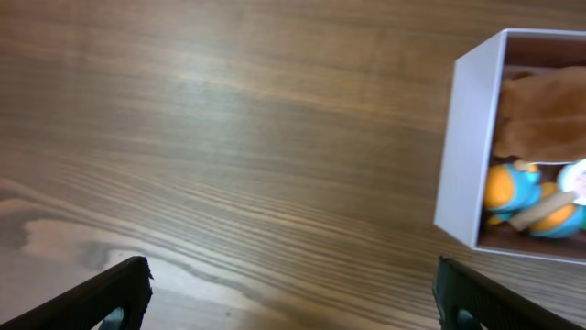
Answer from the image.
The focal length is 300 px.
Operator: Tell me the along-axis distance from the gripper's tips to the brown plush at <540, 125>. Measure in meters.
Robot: 0.183 m along the approach axis.
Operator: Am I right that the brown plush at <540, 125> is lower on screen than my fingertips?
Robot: No.
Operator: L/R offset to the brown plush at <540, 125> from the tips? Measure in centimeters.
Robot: Close to 22.2 cm to the right.
